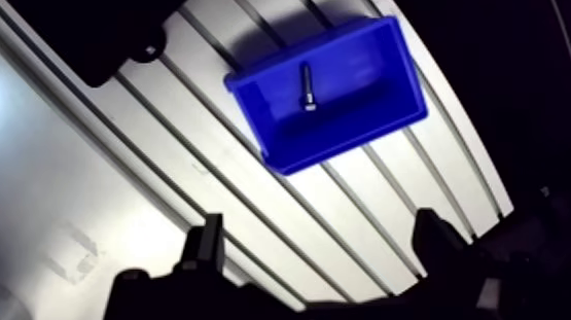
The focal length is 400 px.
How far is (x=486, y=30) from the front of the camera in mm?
1312

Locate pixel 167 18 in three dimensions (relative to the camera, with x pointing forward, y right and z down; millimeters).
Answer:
(365, -116, -143)

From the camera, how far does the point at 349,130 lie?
0.39 m

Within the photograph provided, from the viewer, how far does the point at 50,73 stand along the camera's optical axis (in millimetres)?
383

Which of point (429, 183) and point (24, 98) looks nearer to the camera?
point (24, 98)

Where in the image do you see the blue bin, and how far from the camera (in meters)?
[352, 142], 0.369 meters

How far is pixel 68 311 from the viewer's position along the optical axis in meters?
0.51

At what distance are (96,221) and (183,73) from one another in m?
0.22

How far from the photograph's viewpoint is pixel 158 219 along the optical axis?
0.46 meters

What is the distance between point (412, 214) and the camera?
49.0cm

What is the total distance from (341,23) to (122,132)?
26.6 cm

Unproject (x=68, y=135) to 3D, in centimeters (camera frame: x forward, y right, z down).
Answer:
(40.2, -24.6, -3.0)

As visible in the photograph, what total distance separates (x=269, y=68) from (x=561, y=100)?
5.606 ft

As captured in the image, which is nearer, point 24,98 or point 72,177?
point 24,98

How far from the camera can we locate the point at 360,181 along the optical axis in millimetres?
464

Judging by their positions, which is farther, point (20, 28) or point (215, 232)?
point (20, 28)

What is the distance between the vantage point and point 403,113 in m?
0.37

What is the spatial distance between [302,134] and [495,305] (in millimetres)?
311
